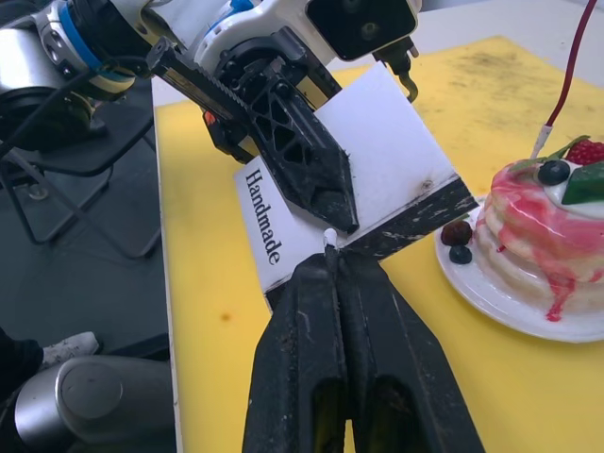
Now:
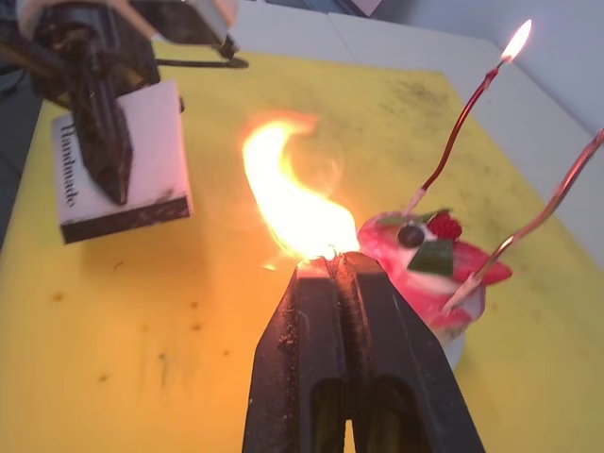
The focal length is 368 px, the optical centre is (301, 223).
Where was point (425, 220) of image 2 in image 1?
[560, 156]
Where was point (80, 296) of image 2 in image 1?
[243, 313]
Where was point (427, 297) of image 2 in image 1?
[597, 226]
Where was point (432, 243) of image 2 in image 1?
[583, 169]
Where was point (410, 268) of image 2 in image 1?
[564, 203]
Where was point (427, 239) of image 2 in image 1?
[573, 169]
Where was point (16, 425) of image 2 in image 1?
[230, 430]
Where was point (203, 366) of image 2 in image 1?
hidden
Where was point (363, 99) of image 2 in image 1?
[431, 83]
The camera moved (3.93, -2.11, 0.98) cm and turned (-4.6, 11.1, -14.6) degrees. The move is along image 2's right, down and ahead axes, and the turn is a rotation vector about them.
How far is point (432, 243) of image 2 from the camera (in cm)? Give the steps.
Match in image 1: (583, 169)
Lens distortion: small
Without the rotation = (583, 169) rotated by (4.6, -11.1, 14.6) degrees = (493, 204)
Parallax in x = 493 - 432 = 61 px
Pixels from centre = 493 - 301 = 192 px
Depth = (focal length × move right - pixels from centre × move ahead) / parallax = (368 × 3.93 - 192 × 0.98) / 61 = (1446.24 - 188.16) / 61 = 1258.08 / 61 = 20.6 cm
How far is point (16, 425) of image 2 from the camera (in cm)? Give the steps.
Match in image 1: (230, 430)
Lens distortion: small
Without the rotation = (230, 430) rotated by (4.6, -11.1, 14.6) degrees = (108, 372)
Parallax in x = 108 - 16 = 92 px
Pixels from centre = 108 - 301 = -193 px
Depth = (focal length × move right - pixels from centre × move ahead) / parallax = (368 × 3.93 - (-193) × 0.98) / 92 = (1446.24 - (-189.14)) / 92 = 1635.38 / 92 = 17.8 cm
